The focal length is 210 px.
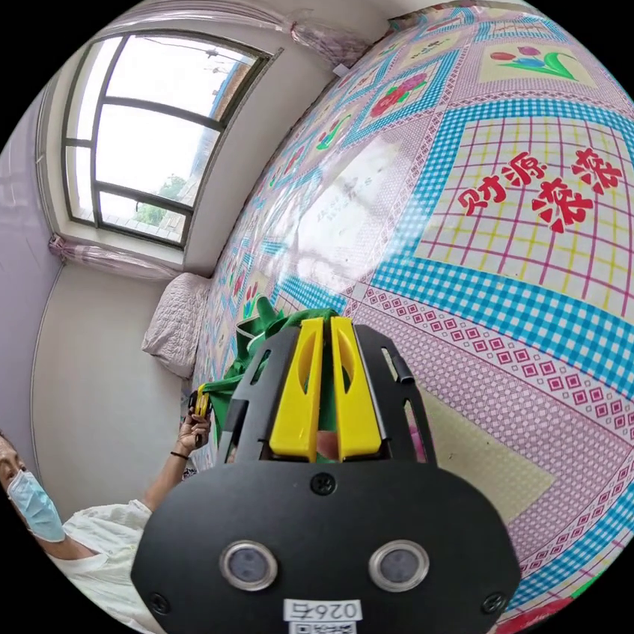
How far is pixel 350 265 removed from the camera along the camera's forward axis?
0.810 feet

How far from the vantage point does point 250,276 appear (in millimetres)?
671

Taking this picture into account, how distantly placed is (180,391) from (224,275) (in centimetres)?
171.7

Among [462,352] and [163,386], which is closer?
[462,352]

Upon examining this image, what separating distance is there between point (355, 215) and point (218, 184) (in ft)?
5.28

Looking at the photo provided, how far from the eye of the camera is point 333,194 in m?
0.33

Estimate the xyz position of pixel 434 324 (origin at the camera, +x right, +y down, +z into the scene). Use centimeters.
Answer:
(8.8, 0.5, 14.3)

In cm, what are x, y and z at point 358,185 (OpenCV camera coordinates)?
(5.9, -19.7, 27.6)

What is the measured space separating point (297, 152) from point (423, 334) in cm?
85.9

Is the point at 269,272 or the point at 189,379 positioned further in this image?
the point at 189,379

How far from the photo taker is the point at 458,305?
0.13 meters

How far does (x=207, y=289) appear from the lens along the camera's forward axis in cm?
215.6

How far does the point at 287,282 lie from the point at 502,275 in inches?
13.78

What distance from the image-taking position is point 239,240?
1.15m

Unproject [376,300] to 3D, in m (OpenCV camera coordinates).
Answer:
(0.058, -0.016, 0.200)

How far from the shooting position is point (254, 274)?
2.081ft

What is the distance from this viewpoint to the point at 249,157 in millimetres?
1197

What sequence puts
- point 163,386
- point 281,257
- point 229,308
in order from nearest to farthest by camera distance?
point 281,257 < point 229,308 < point 163,386

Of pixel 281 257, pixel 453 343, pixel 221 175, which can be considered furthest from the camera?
pixel 221 175

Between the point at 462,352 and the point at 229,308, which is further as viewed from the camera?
the point at 229,308

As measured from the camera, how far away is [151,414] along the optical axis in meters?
1.79

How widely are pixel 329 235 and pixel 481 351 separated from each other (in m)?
0.26

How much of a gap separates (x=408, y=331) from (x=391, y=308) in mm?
29
